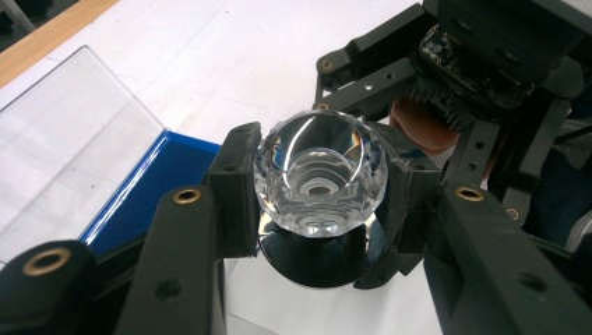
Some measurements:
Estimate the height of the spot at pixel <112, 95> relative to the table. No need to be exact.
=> It's 5 cm up.
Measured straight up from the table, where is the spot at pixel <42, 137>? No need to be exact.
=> Its height is 6 cm.
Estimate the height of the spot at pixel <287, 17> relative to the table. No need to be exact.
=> It's 0 cm up.
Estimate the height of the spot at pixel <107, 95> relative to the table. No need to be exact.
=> It's 6 cm up.
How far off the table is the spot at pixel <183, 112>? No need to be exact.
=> It's 0 cm up.
